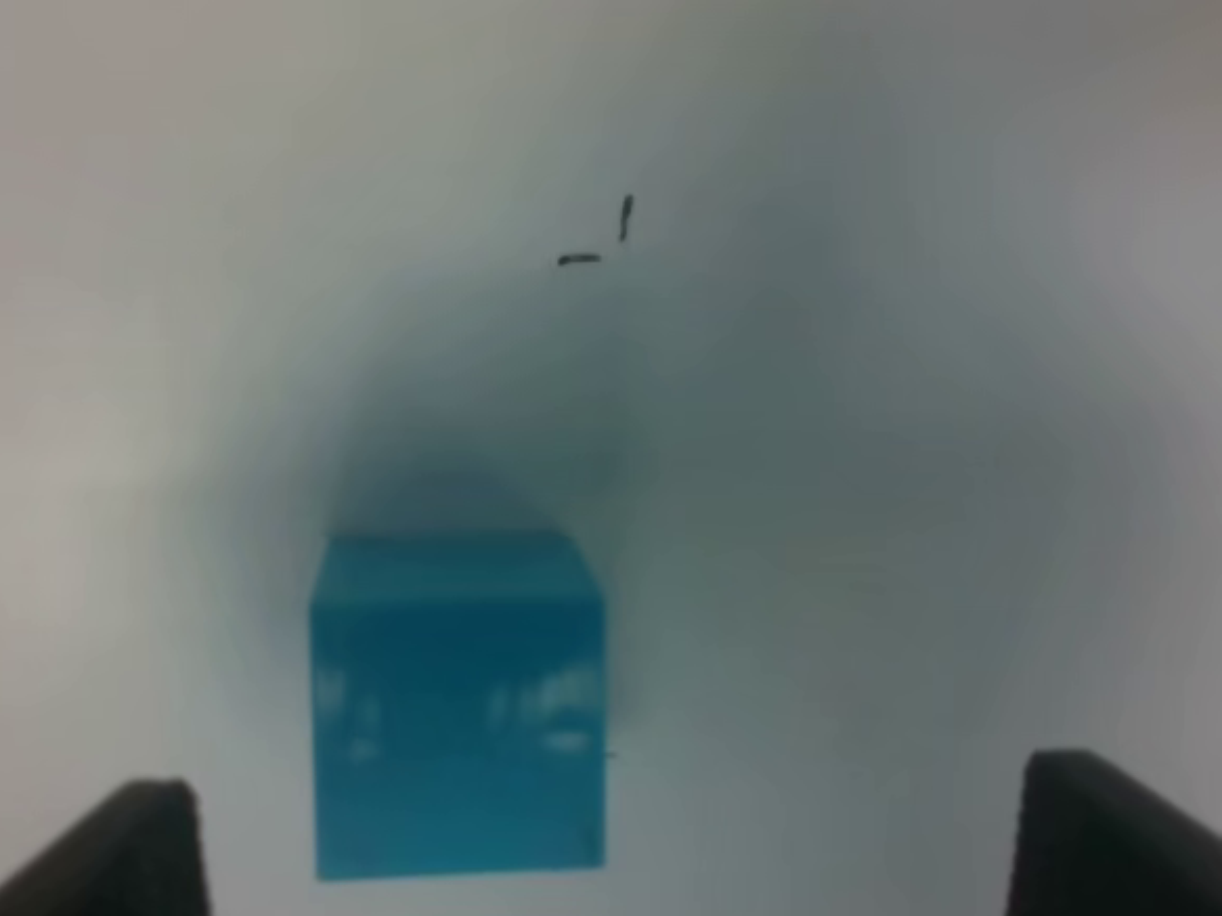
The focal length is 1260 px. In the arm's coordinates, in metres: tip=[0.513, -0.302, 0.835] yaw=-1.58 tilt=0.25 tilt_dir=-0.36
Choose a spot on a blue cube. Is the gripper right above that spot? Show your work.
Blue cube: pixel (460, 703)
Spot straight below the gripper: (546, 675)
Gap right in the picture ≈ -0.012 m
Gap up in the picture ≈ -0.003 m
Picture right, in the arm's axes = (cos(yaw), sin(yaw)) = (cos(-1.58), sin(-1.58)) = (-0.009, -1.000)
Picture up, in the arm's axes = (-sin(yaw), cos(yaw)) = (1.000, -0.009)
Move = gap right · picture right + gap up · picture up = -0.012 · (-0.009, -1.000) + (-0.003) · (1.000, -0.009) = (-0.003, 0.012) m
New position = tip + move = (0.513, -0.302) + (-0.003, 0.012) = (0.510, -0.290) m
Length of the move = √((-0.003)² + 0.012²) = 0.012 m
Lined up (within 0.02 m)? 0.012 < 0.02, so yes
